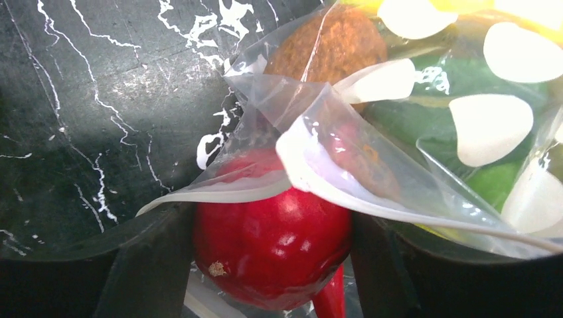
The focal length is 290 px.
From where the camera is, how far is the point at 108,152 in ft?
0.46

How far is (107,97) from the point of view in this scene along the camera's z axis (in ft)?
0.45

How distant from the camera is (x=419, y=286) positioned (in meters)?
0.07

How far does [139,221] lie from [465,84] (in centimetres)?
12.4

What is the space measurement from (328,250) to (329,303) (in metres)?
0.04

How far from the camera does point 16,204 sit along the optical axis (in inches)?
4.97

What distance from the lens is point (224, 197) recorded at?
10.7 cm

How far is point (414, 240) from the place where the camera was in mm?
82

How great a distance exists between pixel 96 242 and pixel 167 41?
0.352 feet

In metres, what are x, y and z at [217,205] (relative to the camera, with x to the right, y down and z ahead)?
(-0.023, 0.017, 0.110)

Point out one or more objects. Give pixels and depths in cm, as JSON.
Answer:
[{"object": "bag", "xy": [425, 165], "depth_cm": 10.6}, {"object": "red fruit", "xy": [272, 245], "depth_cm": 10.2}]

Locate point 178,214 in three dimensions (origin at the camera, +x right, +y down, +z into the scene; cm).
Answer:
(-3.8, 2.1, 11.3)

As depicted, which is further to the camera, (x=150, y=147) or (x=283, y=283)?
(x=150, y=147)

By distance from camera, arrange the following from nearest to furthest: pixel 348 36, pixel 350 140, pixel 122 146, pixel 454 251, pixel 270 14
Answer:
pixel 454 251 → pixel 350 140 → pixel 348 36 → pixel 122 146 → pixel 270 14

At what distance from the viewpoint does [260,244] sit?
0.338 ft

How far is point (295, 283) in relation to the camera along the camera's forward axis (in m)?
0.11

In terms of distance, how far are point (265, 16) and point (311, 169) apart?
0.391 ft

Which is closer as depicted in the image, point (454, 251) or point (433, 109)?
point (454, 251)
